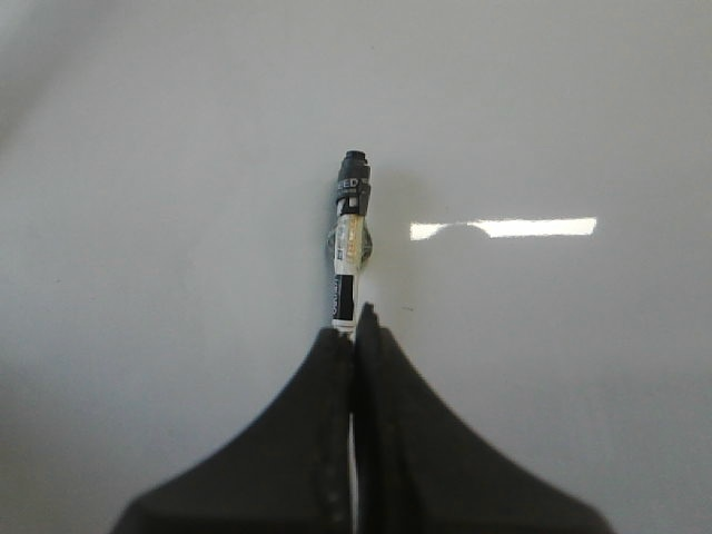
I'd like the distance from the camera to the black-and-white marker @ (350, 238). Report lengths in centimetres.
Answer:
33.4 centimetres
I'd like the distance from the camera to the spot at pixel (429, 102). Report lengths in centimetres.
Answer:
37.1 centimetres
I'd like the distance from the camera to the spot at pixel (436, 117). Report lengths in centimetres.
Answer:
37.0 centimetres
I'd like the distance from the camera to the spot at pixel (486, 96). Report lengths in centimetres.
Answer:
37.0 centimetres
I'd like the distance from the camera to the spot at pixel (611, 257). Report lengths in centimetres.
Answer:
35.7 centimetres
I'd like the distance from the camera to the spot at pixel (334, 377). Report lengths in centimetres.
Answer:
9.8 centimetres
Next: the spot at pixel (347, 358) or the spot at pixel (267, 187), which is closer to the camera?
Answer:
The spot at pixel (347, 358)
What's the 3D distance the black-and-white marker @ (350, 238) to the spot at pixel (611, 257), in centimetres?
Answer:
17.1 centimetres
